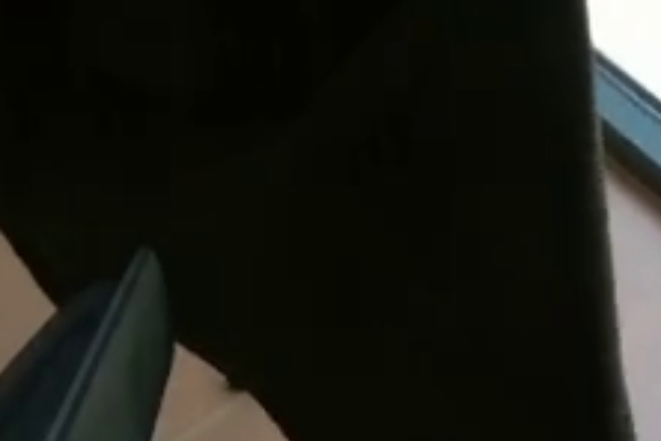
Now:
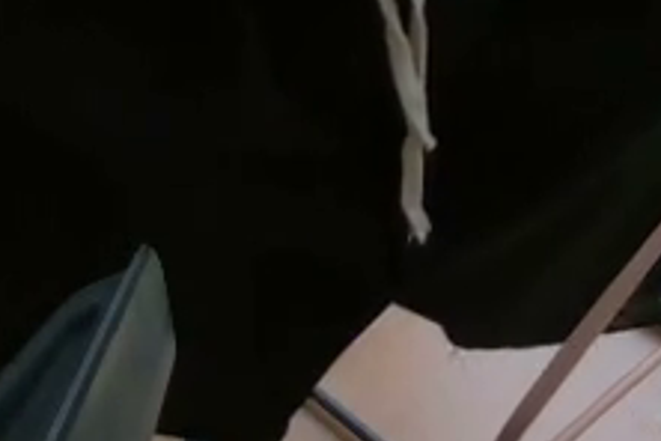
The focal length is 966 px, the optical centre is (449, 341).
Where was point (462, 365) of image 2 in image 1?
hidden
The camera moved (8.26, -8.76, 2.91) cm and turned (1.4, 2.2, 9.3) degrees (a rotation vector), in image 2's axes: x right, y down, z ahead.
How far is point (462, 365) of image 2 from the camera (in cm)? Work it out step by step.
Match in image 1: hidden, so can't triangulate
Estimated depth ≈ 134.2 cm
